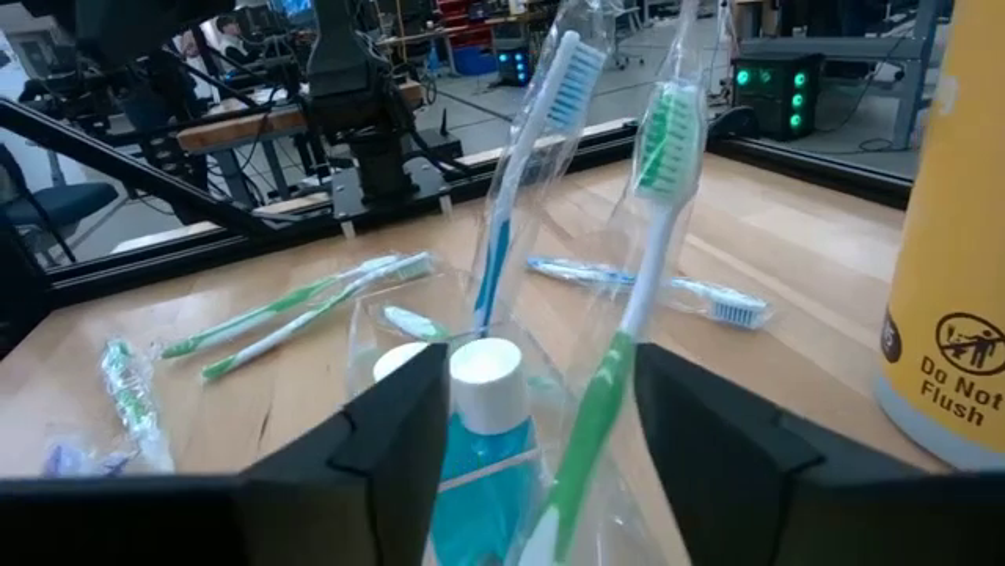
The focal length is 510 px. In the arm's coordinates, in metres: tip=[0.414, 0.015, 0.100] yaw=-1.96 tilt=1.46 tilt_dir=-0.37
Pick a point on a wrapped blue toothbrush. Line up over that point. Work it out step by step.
Wrapped blue toothbrush: pixel (526, 173)
Going straight down, the gripper lands at: (570, 494)
Gap right in the image ≈ 0.002 m
Gap up in the image ≈ 0.088 m
Image right, in the arm's axes = (cos(yaw), sin(yaw)) = (cos(-1.96), sin(-1.96)) = (-0.379, -0.925)
Image up, in the arm's axes = (-sin(yaw), cos(yaw)) = (0.925, -0.379)
Move = gap right × image right + gap up × image up = 0.002 × (-0.379, -0.925) + 0.088 × (0.925, -0.379) = (0.081, -0.035) m
Target = tip + move = (0.414, 0.015) + (0.081, -0.035) = (0.495, -0.020) m
Distance to move = √(0.081² + (-0.035)²) = 0.088 m
Already lined up (within 0.02 m)? 0.088 ≥ 0.02, so no
